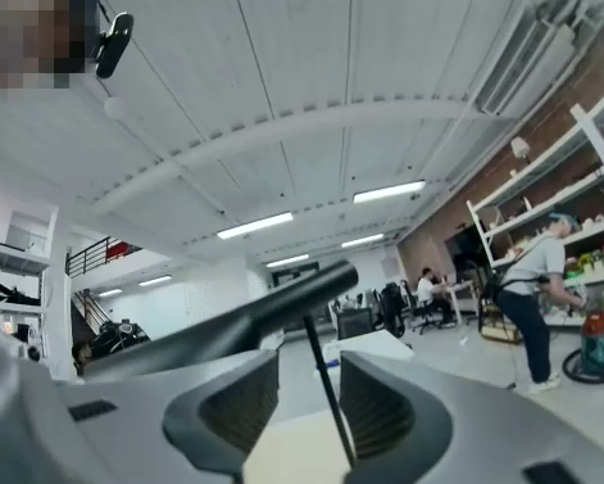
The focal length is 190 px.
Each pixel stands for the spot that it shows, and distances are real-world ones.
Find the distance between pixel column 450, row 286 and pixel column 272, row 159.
My estimate is 385 cm.

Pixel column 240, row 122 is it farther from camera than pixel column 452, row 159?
No

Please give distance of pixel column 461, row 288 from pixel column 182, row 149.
roughly 486 cm

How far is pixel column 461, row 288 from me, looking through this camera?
It's about 301 cm away.

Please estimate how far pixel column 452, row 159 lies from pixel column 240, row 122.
Estimated: 339 cm.

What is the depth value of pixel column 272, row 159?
Looks like 228 cm.

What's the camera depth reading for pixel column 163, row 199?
238 cm, roughly.

